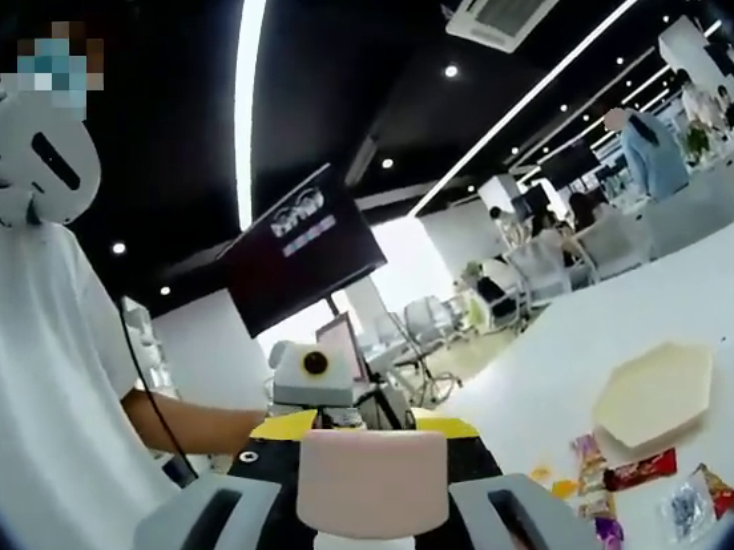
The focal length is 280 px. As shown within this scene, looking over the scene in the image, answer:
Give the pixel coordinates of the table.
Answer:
(680, 295)

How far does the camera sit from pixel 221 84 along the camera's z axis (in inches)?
60.00

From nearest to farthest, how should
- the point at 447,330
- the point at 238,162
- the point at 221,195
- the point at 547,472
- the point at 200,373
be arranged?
the point at 547,472 < the point at 238,162 < the point at 221,195 < the point at 200,373 < the point at 447,330

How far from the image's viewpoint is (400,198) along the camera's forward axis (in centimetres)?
498.2

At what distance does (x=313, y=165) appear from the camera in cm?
323.6

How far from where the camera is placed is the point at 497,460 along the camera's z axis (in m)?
0.339

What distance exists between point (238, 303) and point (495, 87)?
384.3 centimetres

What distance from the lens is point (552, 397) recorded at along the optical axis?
16.25 inches

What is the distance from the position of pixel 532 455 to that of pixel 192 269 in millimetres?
4175

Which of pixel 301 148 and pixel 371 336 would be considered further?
pixel 371 336

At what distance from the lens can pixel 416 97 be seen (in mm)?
2703

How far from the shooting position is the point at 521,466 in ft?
0.951

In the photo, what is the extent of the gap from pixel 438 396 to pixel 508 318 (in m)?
1.060

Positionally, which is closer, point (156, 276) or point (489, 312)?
point (489, 312)

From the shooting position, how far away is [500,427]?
1.410 feet

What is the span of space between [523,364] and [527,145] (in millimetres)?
6008

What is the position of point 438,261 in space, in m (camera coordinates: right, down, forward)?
(1.423, -0.281, 5.513)

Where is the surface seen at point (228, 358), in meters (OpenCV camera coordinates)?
(-2.111, 1.256, 3.775)
